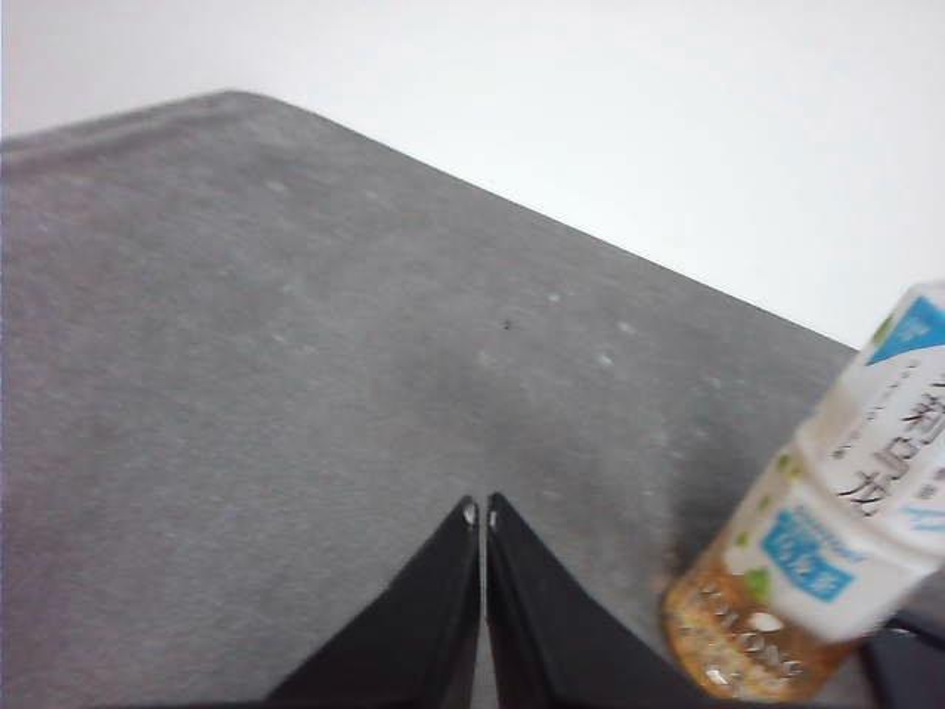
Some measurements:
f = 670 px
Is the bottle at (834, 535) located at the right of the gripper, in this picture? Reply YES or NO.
YES.
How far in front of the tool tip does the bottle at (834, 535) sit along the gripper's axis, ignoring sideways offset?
~0.086m.
